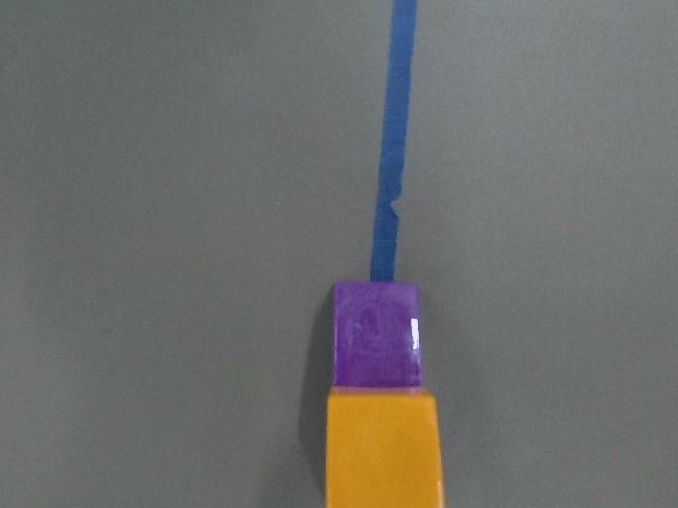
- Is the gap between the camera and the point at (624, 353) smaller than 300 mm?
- yes
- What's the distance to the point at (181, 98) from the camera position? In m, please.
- ~0.220 m
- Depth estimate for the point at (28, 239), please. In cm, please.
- ~21.9 cm
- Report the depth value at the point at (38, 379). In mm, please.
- ~217 mm
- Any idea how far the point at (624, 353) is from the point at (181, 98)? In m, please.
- ~0.208 m
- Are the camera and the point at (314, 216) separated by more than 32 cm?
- no
